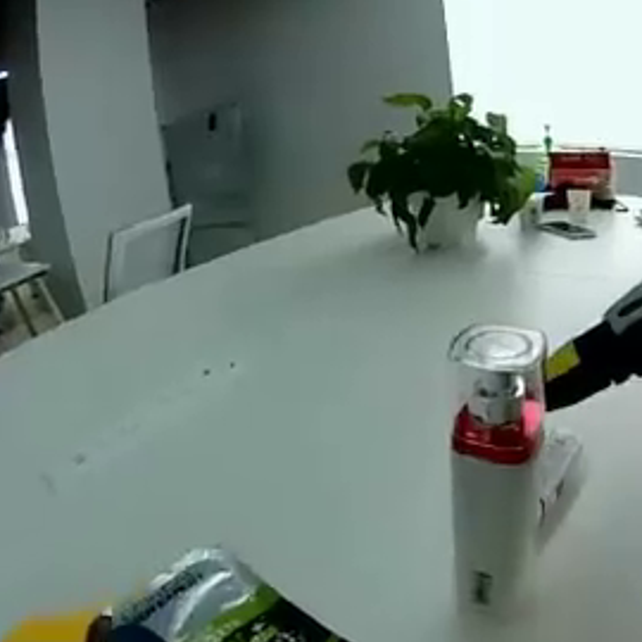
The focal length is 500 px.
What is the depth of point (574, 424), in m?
0.427
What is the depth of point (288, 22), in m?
2.429
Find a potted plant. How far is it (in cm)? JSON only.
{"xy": [433, 177], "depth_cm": 90.9}
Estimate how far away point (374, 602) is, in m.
0.284
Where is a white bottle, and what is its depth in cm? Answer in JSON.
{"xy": [498, 424], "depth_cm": 21.1}
